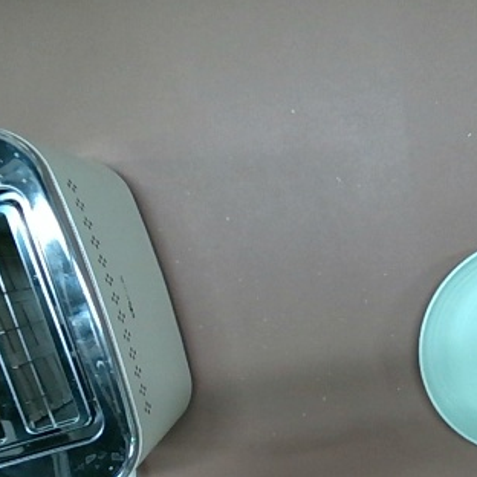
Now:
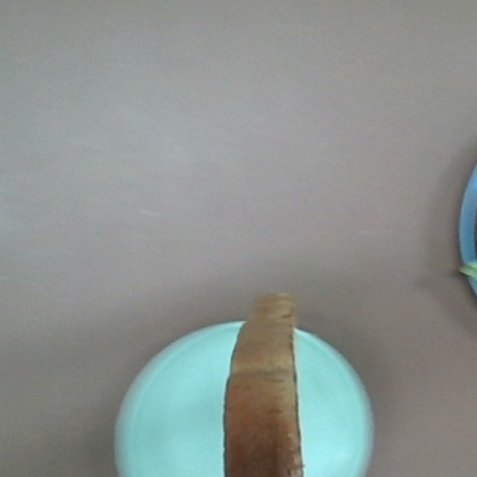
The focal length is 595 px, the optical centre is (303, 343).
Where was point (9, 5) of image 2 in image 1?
out of view
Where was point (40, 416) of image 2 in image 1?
[351, 302]
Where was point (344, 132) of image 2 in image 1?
out of view
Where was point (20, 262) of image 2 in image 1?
[358, 167]
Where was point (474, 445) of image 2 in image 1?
out of view
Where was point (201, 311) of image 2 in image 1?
out of view
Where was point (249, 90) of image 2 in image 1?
out of view
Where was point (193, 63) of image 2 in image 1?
out of view
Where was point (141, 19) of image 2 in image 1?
out of view
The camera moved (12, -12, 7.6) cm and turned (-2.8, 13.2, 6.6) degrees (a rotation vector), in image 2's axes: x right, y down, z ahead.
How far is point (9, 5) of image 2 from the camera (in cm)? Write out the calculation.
Same point in image 1: out of view, so can't triangulate
Depth by eye ~ 40.5 cm
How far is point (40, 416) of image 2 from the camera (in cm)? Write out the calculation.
Same point in image 1: (351, 302)
Lens distortion: small
Corrected for the turn = (351, 302) rotated by (2.8, -13.2, -6.6) degrees = (206, 275)
Disparity in x = 206 - 40 = 166 px
Pixels from centre = 206 - 303 = -97 px
Depth = (focal length * move right - pixels from centre * move ahead) / disparity = (595 * 12 - (-97) * 7.6) / 166 = (7140 - (-737.2)) / 166 = 7877.2 / 166 = 47.5 cm
